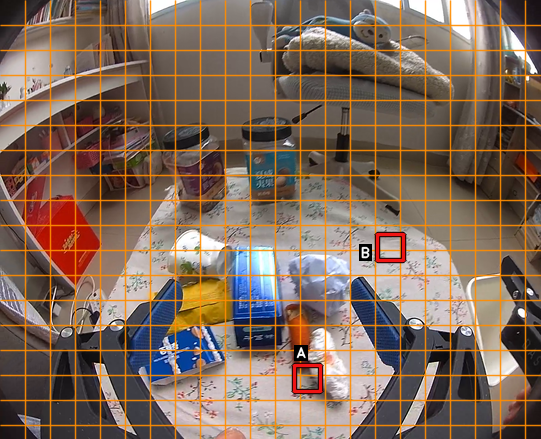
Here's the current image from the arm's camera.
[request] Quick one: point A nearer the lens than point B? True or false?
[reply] True
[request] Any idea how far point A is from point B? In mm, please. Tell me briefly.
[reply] The direct distance between point A and point B works out to 258 mm.
